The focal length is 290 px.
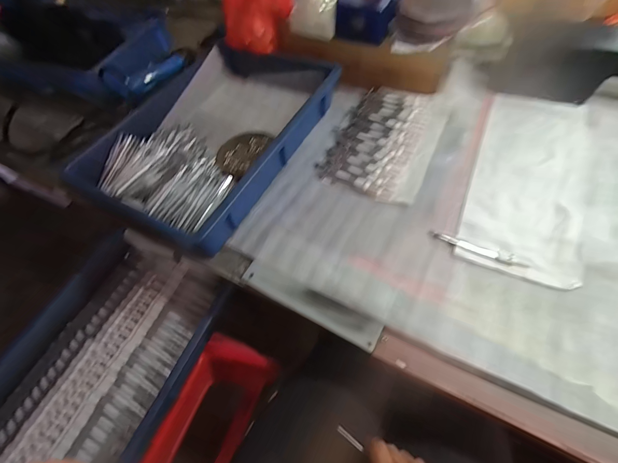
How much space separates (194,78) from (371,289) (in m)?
0.545

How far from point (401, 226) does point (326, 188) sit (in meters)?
0.135

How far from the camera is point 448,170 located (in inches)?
18.90

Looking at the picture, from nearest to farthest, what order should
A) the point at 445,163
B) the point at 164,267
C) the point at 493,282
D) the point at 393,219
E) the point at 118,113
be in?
1. the point at 493,282
2. the point at 393,219
3. the point at 445,163
4. the point at 164,267
5. the point at 118,113

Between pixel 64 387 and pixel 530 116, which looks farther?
pixel 530 116

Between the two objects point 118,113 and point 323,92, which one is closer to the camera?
point 323,92

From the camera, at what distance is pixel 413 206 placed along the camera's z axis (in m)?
0.451

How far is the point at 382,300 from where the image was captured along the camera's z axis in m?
0.370

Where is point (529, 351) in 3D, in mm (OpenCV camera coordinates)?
(253, 138, 334)

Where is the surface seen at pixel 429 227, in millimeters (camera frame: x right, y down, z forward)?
(178, -7, 430)

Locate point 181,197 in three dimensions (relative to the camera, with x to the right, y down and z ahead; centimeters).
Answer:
(-20.0, -5.3, 45.7)

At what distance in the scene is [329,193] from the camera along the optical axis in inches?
18.74

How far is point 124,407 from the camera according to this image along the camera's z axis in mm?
447

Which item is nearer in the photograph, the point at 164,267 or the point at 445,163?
the point at 445,163

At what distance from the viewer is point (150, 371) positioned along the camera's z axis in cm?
47.9

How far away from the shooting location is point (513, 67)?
0.581 meters

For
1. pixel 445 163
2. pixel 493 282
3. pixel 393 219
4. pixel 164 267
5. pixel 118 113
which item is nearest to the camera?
pixel 493 282

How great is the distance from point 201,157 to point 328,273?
1.033 ft

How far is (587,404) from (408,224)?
272 mm

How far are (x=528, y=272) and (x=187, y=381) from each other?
0.549m

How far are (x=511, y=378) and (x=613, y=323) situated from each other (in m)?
0.151

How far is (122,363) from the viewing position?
474 millimetres

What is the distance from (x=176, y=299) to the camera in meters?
0.528
